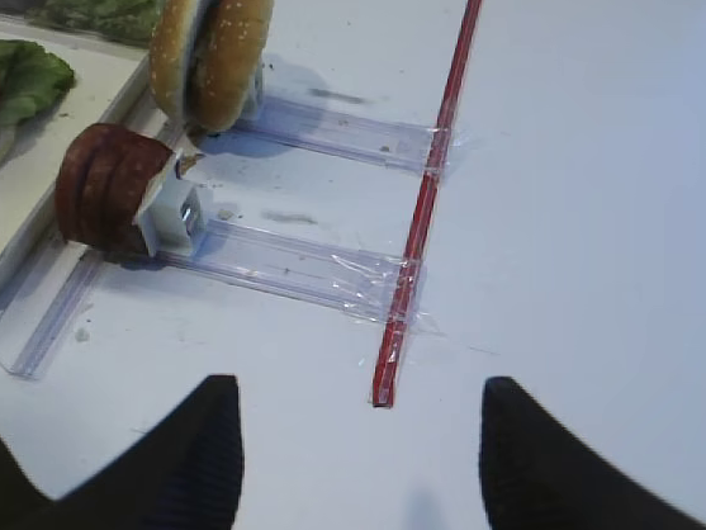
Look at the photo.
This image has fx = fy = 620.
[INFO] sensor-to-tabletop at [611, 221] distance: 37 centimetres
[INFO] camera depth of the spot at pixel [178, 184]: 31 centimetres
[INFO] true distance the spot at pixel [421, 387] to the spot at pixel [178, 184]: 16 centimetres
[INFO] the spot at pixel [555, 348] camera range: 32 centimetres
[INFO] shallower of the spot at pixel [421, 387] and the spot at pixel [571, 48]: The spot at pixel [421, 387]
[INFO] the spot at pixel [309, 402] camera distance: 30 centimetres
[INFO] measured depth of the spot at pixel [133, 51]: 43 centimetres
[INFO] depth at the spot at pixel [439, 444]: 29 centimetres
